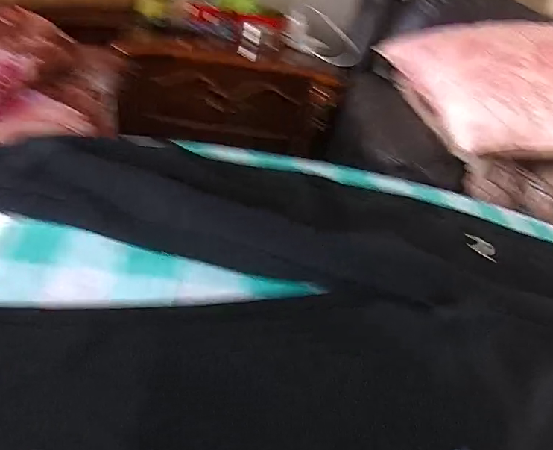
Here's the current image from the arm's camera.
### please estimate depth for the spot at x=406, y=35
About 1164 mm.

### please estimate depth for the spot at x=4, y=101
About 893 mm.

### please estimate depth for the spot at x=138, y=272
About 402 mm.

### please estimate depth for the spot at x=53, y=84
About 1044 mm.

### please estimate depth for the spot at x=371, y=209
About 558 mm.

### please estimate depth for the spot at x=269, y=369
About 332 mm.

